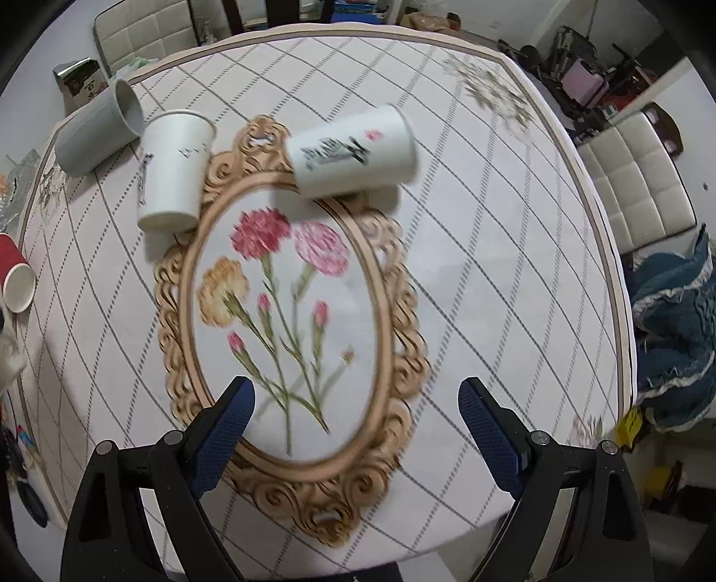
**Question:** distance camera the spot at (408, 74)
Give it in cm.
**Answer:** about 26.3 cm

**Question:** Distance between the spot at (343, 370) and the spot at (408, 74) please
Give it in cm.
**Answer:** about 36.2 cm

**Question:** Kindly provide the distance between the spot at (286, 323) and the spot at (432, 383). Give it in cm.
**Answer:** about 12.4 cm

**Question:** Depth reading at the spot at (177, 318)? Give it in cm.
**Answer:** about 19.1 cm

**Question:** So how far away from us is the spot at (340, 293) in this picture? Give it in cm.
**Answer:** about 21.2 cm

